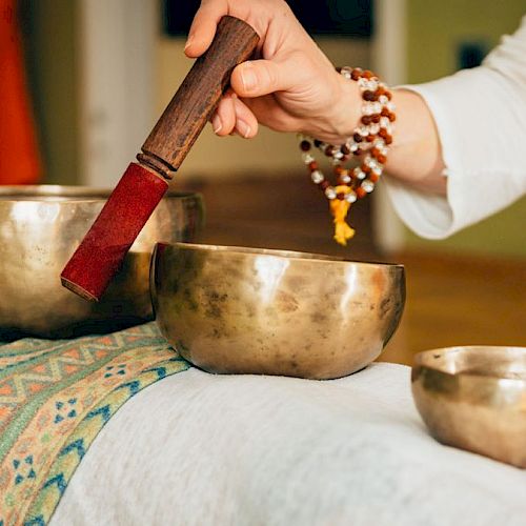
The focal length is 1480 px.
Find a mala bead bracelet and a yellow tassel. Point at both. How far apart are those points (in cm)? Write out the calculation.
Mala bead bracelet: pixel (355, 147), depth ≈ 110.9 cm
Yellow tassel: pixel (341, 216), depth ≈ 107.8 cm
Gap across the image ≈ 5.4 cm
Depth gap = 110.9 - 107.8 = 3.1 cm
Straight-line distance = √(gap across the image² + depth gap²) = √(5.4² + 3.1²) = 6.2 cm
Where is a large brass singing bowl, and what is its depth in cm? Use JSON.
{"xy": [275, 308], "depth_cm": 84.3}
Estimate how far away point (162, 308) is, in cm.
88.1
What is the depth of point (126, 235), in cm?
91.1
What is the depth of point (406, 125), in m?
1.130
